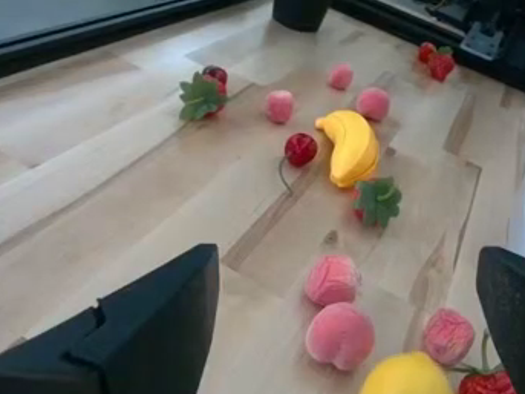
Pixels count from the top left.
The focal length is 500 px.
Q1. If this photo were rotated 180 degrees, which would then sit nearer the top edge, the red cherry at pixel <299, 146> or the strawberry at pixel <487, 391>?
A1. the strawberry

Q2. To swap the places of the strawberry at pixel <487, 391> and the red cherry at pixel <299, 146>, which way in the image must the red cherry at pixel <299, 146> move, left or right?
A2. right

Q3. Interpolating halfway from the strawberry at pixel <487, 391> toward the red cherry at pixel <299, 146>, is the new point to the left or right of where you started?
A3. left

Q4. If a fog effect that thickens with distance were added to this image, which of the red cherry at pixel <299, 146> or the strawberry at pixel <487, 391> would stay more clearly visible?
A4. the strawberry

Q5. Advising a photographer using on-camera flash on two matching objects: which risks being underexposed, the red cherry at pixel <299, 146> or the strawberry at pixel <487, 391>?
A5. the red cherry

